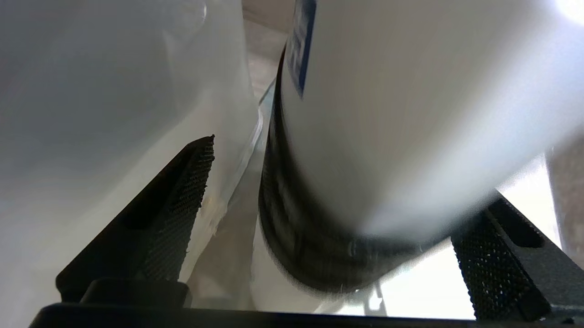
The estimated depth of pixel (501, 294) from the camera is 7.3 centimetres.
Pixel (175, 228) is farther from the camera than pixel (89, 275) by 2.4 centimetres.
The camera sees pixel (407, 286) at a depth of 24.3 centimetres.
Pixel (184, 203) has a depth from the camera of 9.3 centimetres.
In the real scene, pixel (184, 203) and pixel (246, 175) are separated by 19.9 centimetres, point to point.
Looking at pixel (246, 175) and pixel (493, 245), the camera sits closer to pixel (493, 245).
